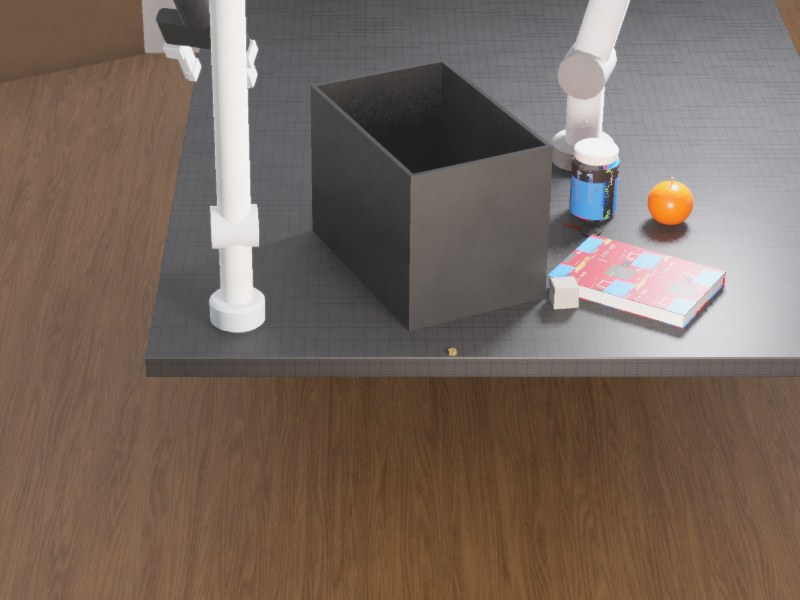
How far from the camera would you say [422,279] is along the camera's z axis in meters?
2.60

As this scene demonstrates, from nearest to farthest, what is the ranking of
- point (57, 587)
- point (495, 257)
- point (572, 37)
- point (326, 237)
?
1. point (495, 257)
2. point (326, 237)
3. point (57, 587)
4. point (572, 37)

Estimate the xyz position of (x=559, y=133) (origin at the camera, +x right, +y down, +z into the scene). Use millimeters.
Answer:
(236, -247, 3054)

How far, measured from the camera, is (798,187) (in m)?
2.98

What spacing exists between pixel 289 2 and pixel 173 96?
1290 mm

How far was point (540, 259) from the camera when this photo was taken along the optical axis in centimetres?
267.0

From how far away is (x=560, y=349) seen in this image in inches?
102.04

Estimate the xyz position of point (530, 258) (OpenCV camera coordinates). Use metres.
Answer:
(0.169, -0.054, 2.662)

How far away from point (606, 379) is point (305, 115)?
2.947 feet

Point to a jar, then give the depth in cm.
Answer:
[594,180], 284.9 cm

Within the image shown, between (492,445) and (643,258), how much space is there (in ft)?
2.95

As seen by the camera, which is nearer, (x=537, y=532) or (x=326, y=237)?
(x=326, y=237)

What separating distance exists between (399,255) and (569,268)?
0.26m

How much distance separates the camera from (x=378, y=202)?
2.62 metres

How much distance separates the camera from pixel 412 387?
12.279ft

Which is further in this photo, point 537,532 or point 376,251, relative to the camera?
point 537,532

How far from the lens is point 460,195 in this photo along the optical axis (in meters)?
2.56

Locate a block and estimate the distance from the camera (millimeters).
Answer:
(564, 292), 2666 millimeters

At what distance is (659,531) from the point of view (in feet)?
11.06
